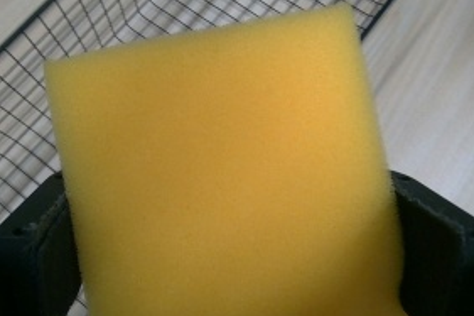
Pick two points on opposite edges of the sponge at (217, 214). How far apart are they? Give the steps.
True size: about 6.8 cm
Endpoints: (78, 241), (390, 182)
Size in pixels = sqrt((390 - 78)^2 + (241 - 182)^2) = 318 px
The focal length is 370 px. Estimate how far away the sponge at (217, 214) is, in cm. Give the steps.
Distance from the camera = focal length * true size / size in pixels = 370 * 6.8 / 318 = 7.9 cm
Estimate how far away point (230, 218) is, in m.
0.073
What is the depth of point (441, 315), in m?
0.068
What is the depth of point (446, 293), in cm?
6.7
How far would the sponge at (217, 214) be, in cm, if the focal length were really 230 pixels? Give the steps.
Distance from the camera = focal length * true size / size in pixels = 230 * 6.8 / 318 = 4.9 cm
